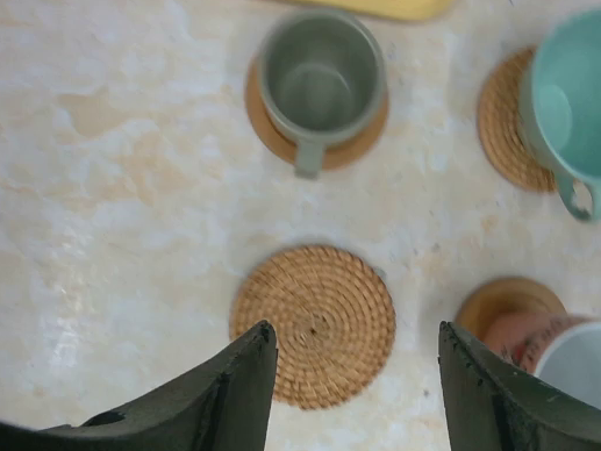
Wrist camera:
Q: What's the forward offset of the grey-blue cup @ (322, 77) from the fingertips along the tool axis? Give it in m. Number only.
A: 0.188
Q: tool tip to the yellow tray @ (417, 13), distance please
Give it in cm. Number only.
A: 24.0
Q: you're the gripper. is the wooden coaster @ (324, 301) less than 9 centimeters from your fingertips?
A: no
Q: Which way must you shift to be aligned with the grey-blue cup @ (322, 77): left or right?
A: left
